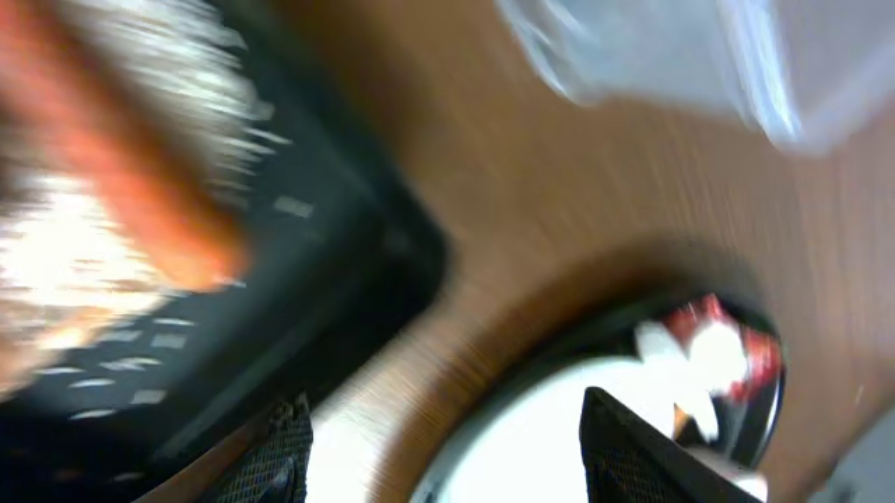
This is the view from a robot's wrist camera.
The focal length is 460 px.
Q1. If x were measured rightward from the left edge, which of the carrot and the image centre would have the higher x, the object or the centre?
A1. The centre

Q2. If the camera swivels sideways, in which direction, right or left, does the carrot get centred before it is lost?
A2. Left

